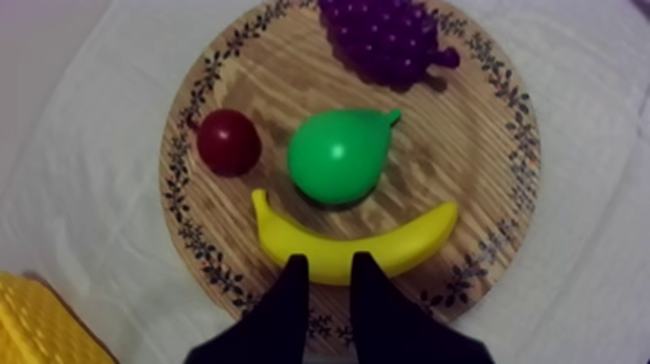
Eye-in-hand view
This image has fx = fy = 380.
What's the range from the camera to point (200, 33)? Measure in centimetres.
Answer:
35.9 centimetres
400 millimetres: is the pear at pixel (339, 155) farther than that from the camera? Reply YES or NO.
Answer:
NO
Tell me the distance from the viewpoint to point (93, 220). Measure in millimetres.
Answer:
352 millimetres
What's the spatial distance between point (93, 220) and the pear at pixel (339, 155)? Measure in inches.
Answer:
11.5 inches
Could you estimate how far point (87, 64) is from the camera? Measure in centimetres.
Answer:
39.1 centimetres
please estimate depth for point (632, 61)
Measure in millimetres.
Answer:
260 millimetres
